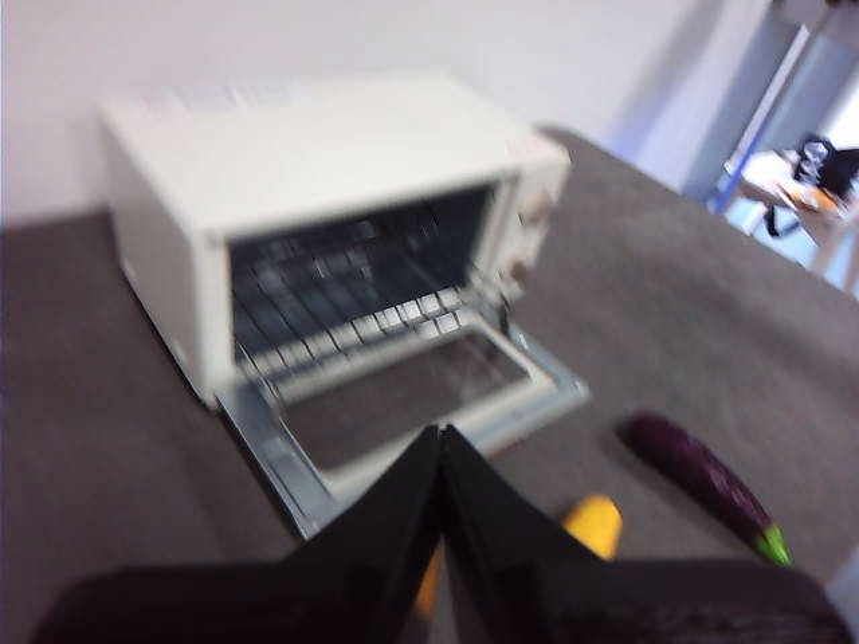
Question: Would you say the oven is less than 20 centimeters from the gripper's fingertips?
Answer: No.

